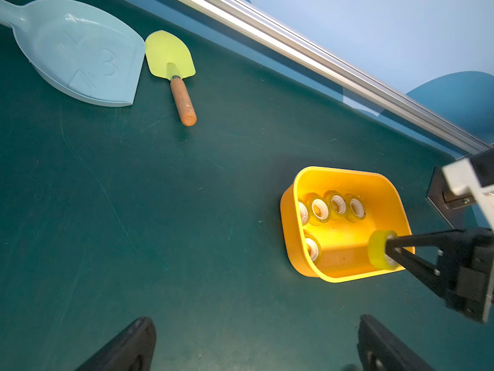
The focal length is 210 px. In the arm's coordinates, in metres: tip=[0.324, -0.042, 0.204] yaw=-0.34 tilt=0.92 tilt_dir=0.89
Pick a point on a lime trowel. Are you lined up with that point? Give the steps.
Lime trowel: at (170, 63)
Where the gripper would land if lowered vertically: (195, 296)
Gap right in the picture ≈ -0.074 m
Gap up in the picture ≈ 0.326 m
Picture right, in the arm's axes = (cos(yaw), sin(yaw)) = (cos(-0.34), sin(-0.34)) = (0.943, -0.333)
Picture up, in the arm's axes = (-sin(yaw), cos(yaw)) = (0.333, 0.943)
Move = gap right * picture right + gap up * picture up = -0.074 * (0.943, -0.333) + 0.326 * (0.333, 0.943) = (0.039, 0.332) m
Goal = tip + move = (0.324, -0.042) + (0.039, 0.332) = (0.363, 0.290) m
Distance to move = sqrt(0.039^2 + 0.332^2) = 0.334 m
Lined up (within 0.02 m)? 0.334 >= 0.02, so no
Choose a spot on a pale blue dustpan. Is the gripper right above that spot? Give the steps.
Pale blue dustpan: at (84, 50)
Where the gripper would land if lowered vertically: (195, 296)
Gap right in the picture ≈ -0.183 m
Gap up in the picture ≈ 0.298 m
Picture right, in the arm's axes = (cos(yaw), sin(yaw)) = (cos(-0.34), sin(-0.34)) = (0.943, -0.333)
Picture up, in the arm's axes = (-sin(yaw), cos(yaw)) = (0.333, 0.943)
Move = gap right * picture right + gap up * picture up = -0.183 * (0.943, -0.333) + 0.298 * (0.333, 0.943) = (-0.073, 0.342) m
Goal = tip + move = (0.324, -0.042) + (-0.073, 0.342) = (0.251, 0.300) m
Distance to move = sqrt((-0.073)^2 + 0.342^2) = 0.350 m
Lined up (within 0.02 m)? 0.350 >= 0.02, so no
